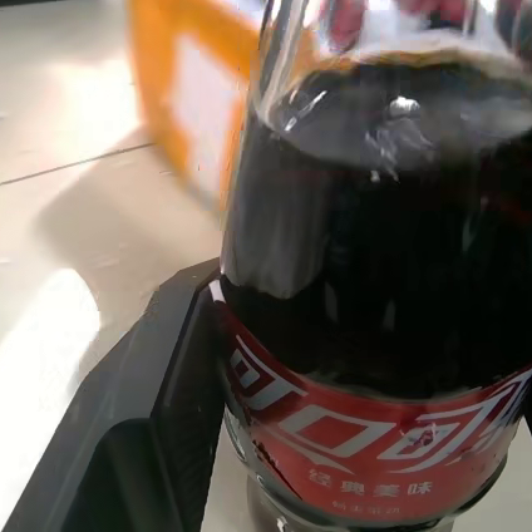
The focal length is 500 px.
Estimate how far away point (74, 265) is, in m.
0.21
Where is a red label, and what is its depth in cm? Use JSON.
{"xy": [365, 459], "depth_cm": 6.7}
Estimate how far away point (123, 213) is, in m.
0.24
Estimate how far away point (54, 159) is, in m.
0.26
